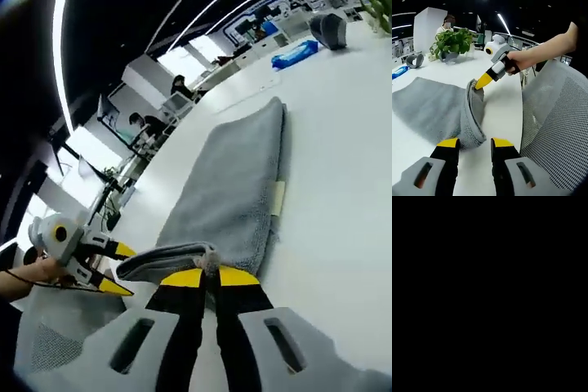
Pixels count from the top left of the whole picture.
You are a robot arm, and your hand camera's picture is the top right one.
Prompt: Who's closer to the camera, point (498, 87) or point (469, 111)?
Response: point (469, 111)

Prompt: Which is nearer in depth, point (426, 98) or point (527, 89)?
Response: point (426, 98)

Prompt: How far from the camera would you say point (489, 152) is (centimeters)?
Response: approx. 13.2 centimetres

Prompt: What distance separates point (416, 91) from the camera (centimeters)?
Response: approx. 20.5 centimetres

